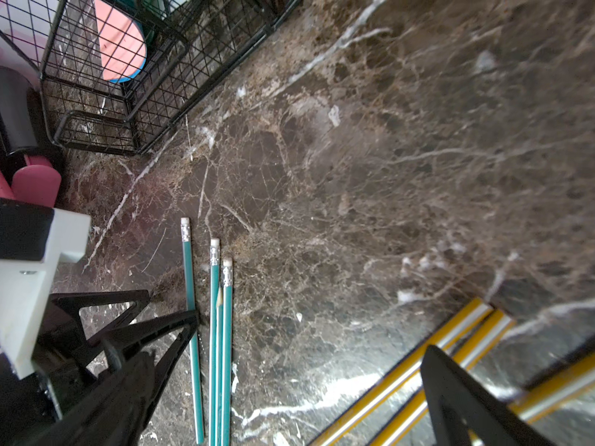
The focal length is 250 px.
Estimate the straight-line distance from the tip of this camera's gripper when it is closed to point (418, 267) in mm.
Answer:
82

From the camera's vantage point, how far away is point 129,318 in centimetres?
23.5

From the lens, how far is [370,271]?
145 mm

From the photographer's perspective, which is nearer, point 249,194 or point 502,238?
point 502,238

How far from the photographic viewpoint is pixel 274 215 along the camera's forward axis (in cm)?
17.3

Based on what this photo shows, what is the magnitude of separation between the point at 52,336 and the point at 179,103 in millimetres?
189

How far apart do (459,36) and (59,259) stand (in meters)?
0.244

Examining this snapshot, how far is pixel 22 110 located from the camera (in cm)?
33.7

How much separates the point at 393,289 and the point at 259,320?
3.86 inches

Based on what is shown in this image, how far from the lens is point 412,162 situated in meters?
0.133

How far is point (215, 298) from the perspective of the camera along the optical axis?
0.660ft

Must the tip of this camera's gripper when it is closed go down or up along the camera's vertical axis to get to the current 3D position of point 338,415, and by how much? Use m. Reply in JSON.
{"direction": "down", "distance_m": 0.060}

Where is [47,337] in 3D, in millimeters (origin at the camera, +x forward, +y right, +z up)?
(147, -164, -70)

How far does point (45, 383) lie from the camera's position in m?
0.124

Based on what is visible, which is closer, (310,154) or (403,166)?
(403,166)

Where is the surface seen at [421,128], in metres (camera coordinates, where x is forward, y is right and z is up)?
(0.131, 0.060, 0.043)

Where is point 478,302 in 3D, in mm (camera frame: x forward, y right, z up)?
(122, 81, -33)

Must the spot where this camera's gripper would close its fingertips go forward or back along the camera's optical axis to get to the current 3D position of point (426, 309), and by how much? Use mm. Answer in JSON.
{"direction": "forward", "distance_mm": 39}

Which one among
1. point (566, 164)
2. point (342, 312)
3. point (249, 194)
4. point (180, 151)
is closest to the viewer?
point (566, 164)

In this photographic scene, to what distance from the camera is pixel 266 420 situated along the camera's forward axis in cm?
18.5

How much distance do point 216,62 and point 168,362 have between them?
0.221 meters

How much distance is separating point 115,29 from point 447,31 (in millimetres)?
284

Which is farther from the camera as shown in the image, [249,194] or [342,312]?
[249,194]

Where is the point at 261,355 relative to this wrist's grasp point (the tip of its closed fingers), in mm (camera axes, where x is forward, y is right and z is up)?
(91, -23, -41)

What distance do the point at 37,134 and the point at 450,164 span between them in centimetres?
50.5

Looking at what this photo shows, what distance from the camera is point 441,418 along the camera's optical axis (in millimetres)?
82

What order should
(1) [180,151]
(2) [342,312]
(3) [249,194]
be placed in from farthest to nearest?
(1) [180,151] > (3) [249,194] > (2) [342,312]
